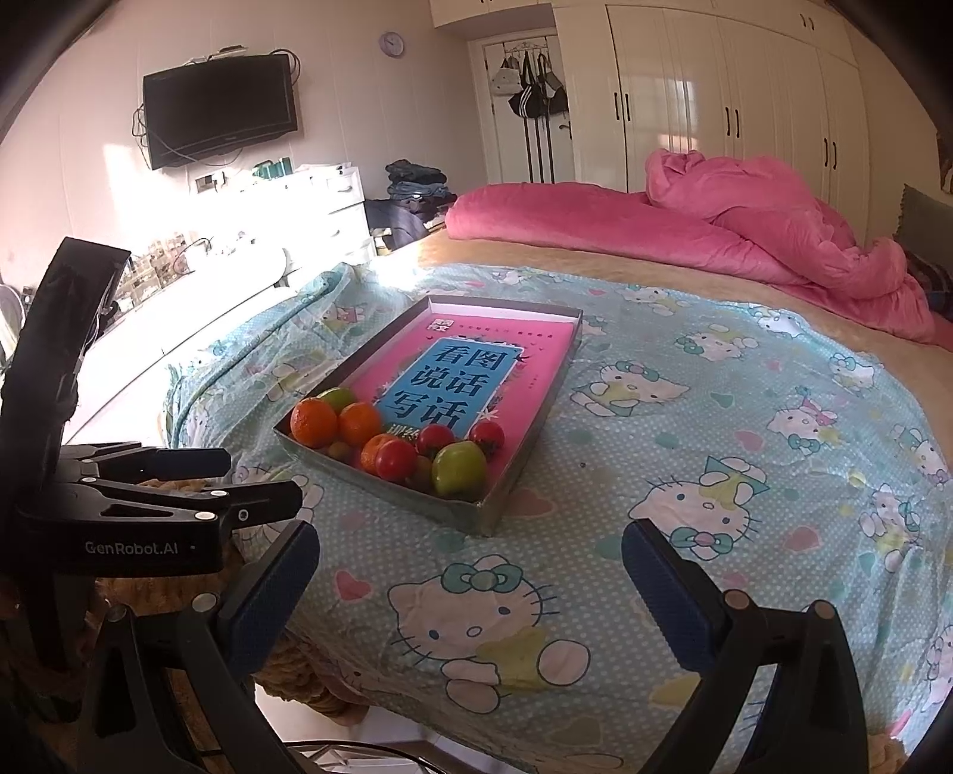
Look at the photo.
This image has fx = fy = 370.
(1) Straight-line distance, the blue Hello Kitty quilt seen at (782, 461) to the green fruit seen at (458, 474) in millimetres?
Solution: Around 297 mm, point to point.
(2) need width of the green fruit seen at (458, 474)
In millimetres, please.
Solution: It measures about 38 mm.
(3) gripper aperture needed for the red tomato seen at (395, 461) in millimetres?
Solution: About 29 mm.
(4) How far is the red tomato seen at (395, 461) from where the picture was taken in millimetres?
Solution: The depth is 248 mm.
